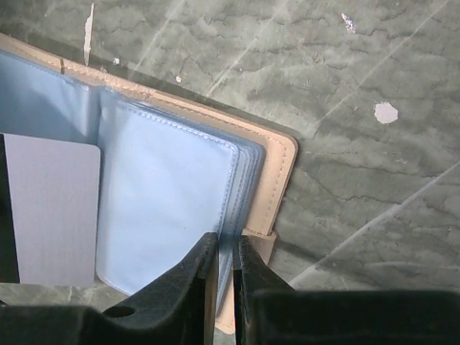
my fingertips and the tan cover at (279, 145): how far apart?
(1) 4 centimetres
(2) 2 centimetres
1
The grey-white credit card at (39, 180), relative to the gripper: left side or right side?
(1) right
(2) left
2
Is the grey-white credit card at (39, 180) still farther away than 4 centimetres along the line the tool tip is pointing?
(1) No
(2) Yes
1
